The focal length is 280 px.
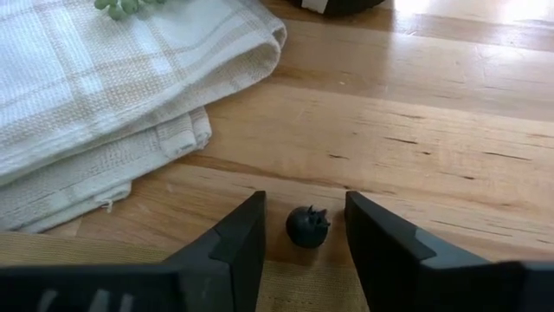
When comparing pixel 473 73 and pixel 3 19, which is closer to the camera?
pixel 3 19

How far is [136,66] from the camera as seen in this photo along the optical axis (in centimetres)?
11.1

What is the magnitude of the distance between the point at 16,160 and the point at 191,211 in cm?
6.1

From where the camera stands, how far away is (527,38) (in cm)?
15.0

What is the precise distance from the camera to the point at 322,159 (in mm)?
121

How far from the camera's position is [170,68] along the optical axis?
113 millimetres

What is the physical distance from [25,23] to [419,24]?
0.18m

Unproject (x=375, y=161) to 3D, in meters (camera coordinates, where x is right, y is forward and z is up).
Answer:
(0.040, 0.121, -0.002)

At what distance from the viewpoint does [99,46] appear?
4.41 inches

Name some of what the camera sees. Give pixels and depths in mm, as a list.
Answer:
- towel (95, 95): 104 mm
- table (450, 130): 128 mm

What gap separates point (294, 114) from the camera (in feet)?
0.42

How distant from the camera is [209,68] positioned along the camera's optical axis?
11.0cm

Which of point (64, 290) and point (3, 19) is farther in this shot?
point (3, 19)

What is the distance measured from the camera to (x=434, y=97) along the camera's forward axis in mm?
134

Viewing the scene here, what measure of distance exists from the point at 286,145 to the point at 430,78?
8.1cm

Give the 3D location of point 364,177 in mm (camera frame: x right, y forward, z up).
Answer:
(35, 118, -9)

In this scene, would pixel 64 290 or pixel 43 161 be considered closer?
pixel 64 290

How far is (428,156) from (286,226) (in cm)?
7.0
